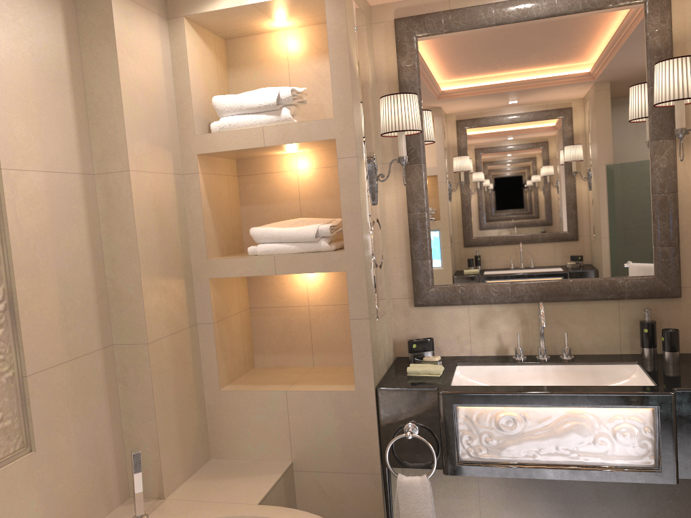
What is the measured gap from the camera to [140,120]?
7.38 ft

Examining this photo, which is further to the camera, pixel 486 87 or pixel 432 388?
pixel 486 87

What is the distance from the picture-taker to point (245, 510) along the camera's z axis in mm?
2128

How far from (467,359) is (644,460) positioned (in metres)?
0.81

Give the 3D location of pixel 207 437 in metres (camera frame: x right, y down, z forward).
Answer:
(-0.60, 0.78, 2.61)

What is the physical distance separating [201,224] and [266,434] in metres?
0.93

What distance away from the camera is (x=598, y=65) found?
251 centimetres

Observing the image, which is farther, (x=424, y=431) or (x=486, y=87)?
(x=486, y=87)

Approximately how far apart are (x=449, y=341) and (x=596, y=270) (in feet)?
2.35

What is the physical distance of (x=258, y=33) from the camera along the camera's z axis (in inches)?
109

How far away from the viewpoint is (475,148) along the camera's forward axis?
267 cm

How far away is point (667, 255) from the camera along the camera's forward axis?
2.49 m

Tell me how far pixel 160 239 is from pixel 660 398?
192 centimetres

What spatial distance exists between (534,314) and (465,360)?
37 centimetres

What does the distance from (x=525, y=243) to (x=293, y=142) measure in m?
1.11

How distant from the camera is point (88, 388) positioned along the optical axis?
83.3 inches

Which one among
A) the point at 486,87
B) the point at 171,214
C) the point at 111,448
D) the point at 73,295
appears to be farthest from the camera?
the point at 486,87

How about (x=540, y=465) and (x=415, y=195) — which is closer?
(x=540, y=465)

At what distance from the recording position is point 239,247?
2.84m

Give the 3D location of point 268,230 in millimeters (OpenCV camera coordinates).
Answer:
(-322, -121, 2516)

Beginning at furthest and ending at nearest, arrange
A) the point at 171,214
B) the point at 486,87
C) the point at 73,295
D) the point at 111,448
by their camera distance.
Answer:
the point at 486,87 > the point at 171,214 > the point at 111,448 > the point at 73,295

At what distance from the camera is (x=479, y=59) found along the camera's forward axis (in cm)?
263

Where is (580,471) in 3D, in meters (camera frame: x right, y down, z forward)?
(0.86, 0.77, 2.18)
